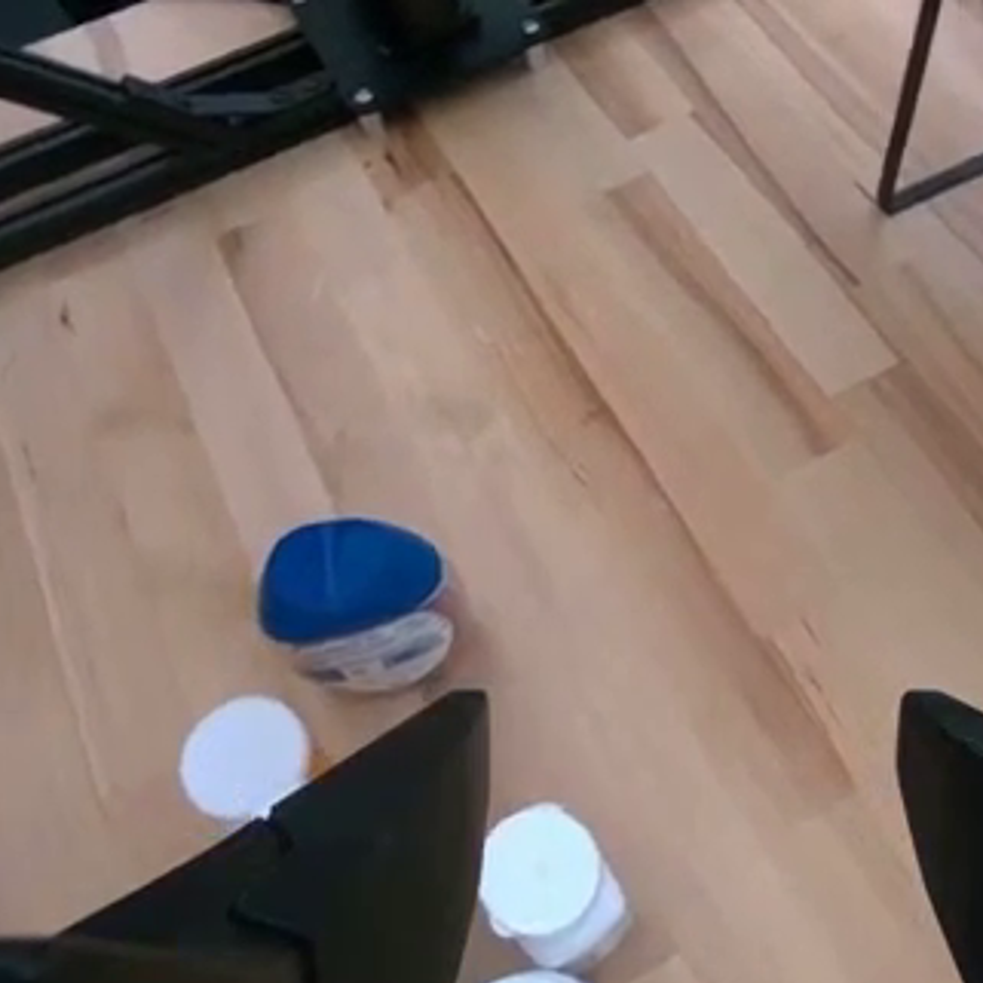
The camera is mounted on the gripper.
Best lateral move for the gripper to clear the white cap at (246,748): right.
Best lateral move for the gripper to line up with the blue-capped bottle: left.
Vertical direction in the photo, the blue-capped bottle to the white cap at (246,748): down.
